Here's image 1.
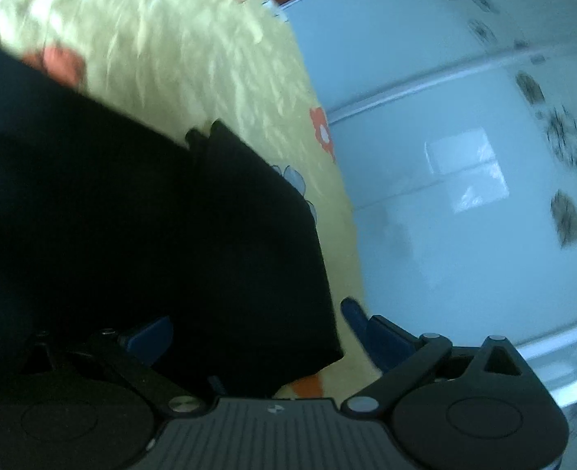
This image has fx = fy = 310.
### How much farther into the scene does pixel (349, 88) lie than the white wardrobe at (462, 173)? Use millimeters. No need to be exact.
Approx. 191 millimetres.

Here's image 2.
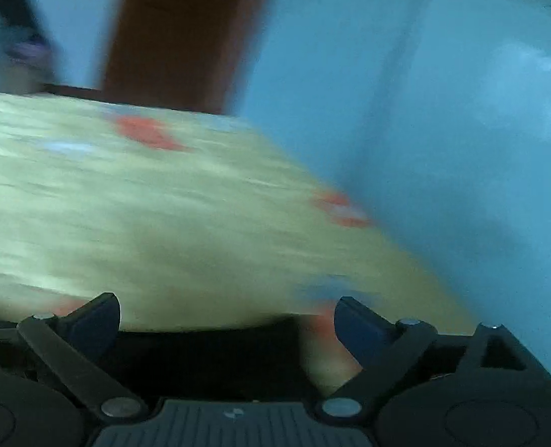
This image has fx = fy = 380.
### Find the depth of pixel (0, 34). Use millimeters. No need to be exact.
Approx. 1270 millimetres.

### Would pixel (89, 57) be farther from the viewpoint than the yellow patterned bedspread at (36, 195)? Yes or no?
Yes.

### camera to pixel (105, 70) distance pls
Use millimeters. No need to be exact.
Approx. 2035 millimetres.

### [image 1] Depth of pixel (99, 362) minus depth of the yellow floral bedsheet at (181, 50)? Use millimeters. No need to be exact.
Approx. -136 millimetres.

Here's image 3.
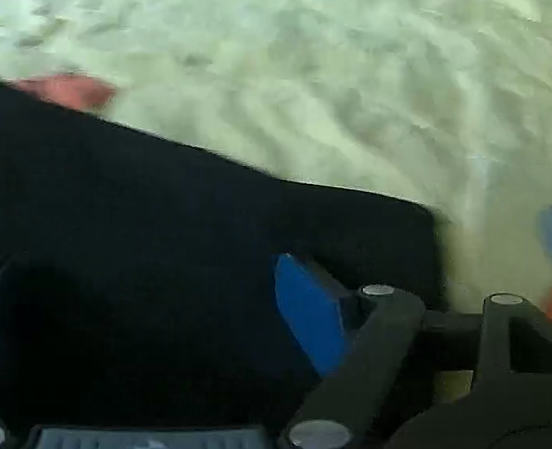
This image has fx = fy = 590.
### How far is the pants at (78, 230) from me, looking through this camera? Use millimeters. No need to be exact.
Approx. 161 millimetres.

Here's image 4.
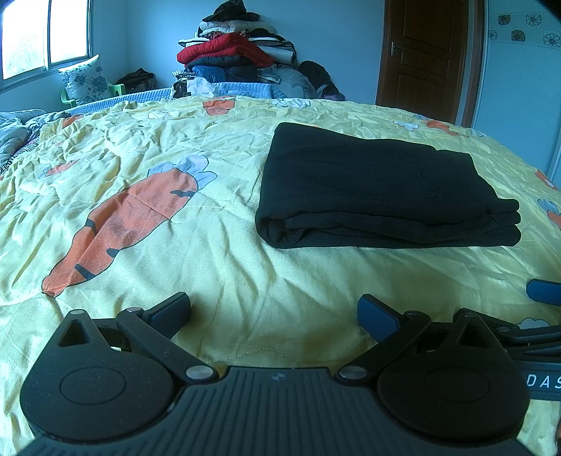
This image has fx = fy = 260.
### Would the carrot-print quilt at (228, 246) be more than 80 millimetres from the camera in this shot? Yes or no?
Yes.

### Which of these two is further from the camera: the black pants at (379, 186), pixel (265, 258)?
The black pants at (379, 186).

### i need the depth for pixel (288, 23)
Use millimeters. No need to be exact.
Approx. 1779 millimetres.

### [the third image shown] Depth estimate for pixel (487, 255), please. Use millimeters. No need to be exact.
Approx. 187 millimetres.

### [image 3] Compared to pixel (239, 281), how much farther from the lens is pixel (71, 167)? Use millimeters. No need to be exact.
Approx. 29 millimetres.

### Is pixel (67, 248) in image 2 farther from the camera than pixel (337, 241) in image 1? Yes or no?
No.

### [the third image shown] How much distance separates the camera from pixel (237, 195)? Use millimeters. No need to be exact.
Approx. 177 millimetres.

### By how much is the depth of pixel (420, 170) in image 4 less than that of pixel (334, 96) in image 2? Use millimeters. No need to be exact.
800 millimetres.

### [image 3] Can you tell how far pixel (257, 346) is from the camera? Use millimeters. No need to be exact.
Approx. 137 millimetres.

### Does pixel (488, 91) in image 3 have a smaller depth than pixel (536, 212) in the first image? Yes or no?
Yes.

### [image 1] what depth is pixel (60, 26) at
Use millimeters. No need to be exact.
Approx. 108 millimetres.

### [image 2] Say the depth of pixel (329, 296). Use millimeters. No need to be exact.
Approx. 353 millimetres.

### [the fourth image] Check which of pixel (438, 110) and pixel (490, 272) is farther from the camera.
Pixel (438, 110).

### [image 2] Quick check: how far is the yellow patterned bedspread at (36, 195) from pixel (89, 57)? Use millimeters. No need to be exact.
Approx. 2147 millimetres.

